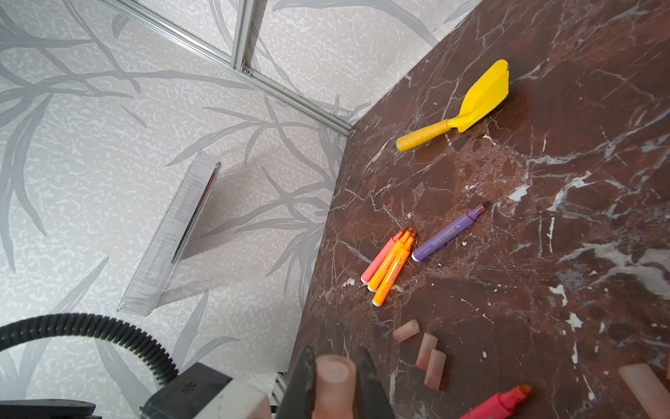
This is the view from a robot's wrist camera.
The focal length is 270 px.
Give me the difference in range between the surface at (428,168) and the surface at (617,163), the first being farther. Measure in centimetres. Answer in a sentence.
The depth gap between the surface at (617,163) and the farther surface at (428,168) is 22.1 centimeters.
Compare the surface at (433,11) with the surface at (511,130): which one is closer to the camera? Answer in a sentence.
Of the surface at (433,11) and the surface at (511,130), the shallower in depth is the surface at (511,130).
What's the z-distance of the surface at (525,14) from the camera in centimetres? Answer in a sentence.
The z-distance from the camera to the surface at (525,14) is 36.7 centimeters.
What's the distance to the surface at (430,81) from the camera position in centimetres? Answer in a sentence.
The z-distance from the camera to the surface at (430,81) is 53.2 centimeters.
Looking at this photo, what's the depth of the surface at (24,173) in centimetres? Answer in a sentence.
The estimated depth of the surface at (24,173) from the camera is 56.9 centimeters.
